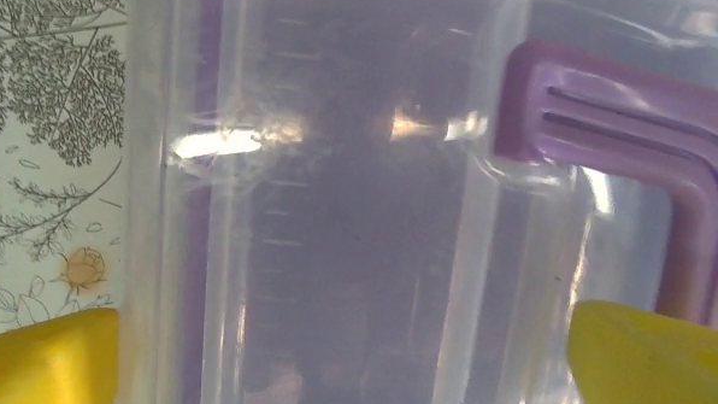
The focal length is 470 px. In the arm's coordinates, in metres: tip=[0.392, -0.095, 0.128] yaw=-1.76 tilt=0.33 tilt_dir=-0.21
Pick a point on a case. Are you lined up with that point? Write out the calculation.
Case: at (365, 252)
Going straight down, the gripper lands at: (342, 206)
Error right in the image: about 0.010 m
Error up in the image: about -0.021 m
Image right, in the arm's axes = (cos(yaw), sin(yaw)) = (cos(-1.76), sin(-1.76)) = (-0.188, -0.982)
Image up, in the arm's axes = (-sin(yaw), cos(yaw)) = (0.982, -0.188)
Move = error right * image right + error up * image up = 0.010 * (-0.188, -0.982) + (-0.021) * (0.982, -0.188) = (-0.023, -0.006) m
Target = tip + move = (0.392, -0.095) + (-0.023, -0.006) = (0.369, -0.101) m
Distance to move = sqrt((-0.023)^2 + (-0.006)^2) = 0.024 m
Lined up (within 0.02 m)? 0.024 >= 0.02, so no
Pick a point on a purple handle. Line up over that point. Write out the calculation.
Purple handle: at (575, 107)
Going straight down, the gripper lands at: (342, 206)
Error right in the image: about 0.094 m
Error up in the image: about 0.039 m
Image right, in the arm's axes = (cos(yaw), sin(yaw)) = (cos(-1.76), sin(-1.76)) = (-0.188, -0.982)
Image up, in the arm's axes = (-sin(yaw), cos(yaw)) = (0.982, -0.188)
Move = error right * image right + error up * image up = 0.094 * (-0.188, -0.982) + 0.039 * (0.982, -0.188) = (0.021, -0.100) m
Target = tip + move = (0.392, -0.095) + (0.021, -0.100) = (0.413, -0.195) m
Distance to move = sqrt(0.021^2 + (-0.100)^2) = 0.102 m
Lined up already (within 0.02 m)? 0.102 >= 0.02, so no
